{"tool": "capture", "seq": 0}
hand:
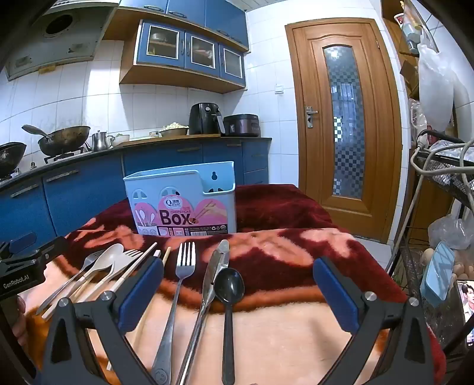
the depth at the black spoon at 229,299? Approx. 0.152 m.
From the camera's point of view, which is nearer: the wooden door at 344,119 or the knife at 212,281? The knife.
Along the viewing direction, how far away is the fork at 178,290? Approx. 0.162 m.
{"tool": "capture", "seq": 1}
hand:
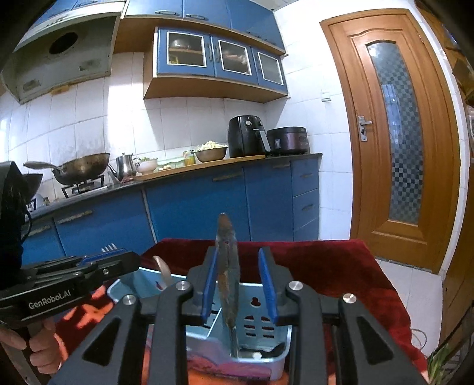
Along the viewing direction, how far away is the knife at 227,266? Approx. 0.145 m.
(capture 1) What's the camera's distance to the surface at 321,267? Approx. 0.309 m.
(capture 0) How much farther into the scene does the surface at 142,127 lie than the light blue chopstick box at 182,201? Approx. 0.854 m.
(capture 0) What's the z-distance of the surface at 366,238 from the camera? Approx. 1.231 m.
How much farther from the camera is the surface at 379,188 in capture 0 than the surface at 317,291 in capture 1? 0.832 m.
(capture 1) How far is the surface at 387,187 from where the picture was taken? Approx. 0.929 m.
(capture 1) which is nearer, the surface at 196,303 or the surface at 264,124 The surface at 196,303.
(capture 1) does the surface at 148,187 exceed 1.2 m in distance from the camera No.
